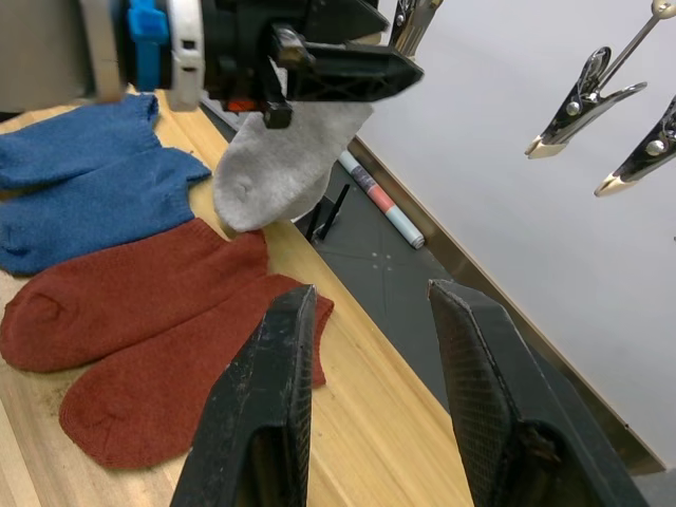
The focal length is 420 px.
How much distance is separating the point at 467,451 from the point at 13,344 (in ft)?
0.98

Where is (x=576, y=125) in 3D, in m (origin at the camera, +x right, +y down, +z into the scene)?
(0.116, -0.060, 0.199)

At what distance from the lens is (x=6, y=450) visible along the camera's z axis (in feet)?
0.78

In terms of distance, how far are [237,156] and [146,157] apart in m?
0.10

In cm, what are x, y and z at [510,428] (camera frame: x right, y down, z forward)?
(2.4, 2.6, 5.8)

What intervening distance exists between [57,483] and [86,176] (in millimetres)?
239

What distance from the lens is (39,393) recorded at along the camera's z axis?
0.847 ft

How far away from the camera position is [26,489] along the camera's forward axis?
23.0cm

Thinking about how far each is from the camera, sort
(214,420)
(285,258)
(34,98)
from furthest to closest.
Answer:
(285,258)
(34,98)
(214,420)

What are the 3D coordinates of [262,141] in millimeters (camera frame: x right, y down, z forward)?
(-61, -86, 328)

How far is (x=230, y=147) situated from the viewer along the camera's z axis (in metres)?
0.35

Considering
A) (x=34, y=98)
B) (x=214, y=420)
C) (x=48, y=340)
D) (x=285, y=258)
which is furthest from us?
(x=285, y=258)

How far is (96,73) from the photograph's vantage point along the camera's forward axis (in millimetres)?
162

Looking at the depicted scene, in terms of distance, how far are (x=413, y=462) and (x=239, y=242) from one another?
8.58 inches

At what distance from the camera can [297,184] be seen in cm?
32.8

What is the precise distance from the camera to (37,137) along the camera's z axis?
1.206 ft

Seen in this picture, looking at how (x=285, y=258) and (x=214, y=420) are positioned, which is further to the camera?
(x=285, y=258)

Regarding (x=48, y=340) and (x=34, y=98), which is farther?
(x=48, y=340)

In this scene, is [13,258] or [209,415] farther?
[13,258]

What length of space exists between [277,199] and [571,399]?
0.30 meters

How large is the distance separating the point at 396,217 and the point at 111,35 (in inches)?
46.64

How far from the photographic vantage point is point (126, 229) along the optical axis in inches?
13.42

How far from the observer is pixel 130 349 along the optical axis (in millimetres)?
285
